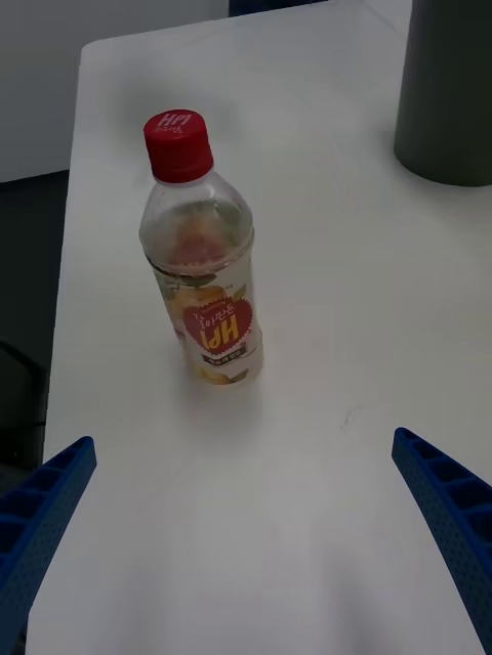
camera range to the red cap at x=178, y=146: 7.2 in
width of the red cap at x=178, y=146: 1.1 in
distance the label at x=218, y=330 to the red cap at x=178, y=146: 4.8 in
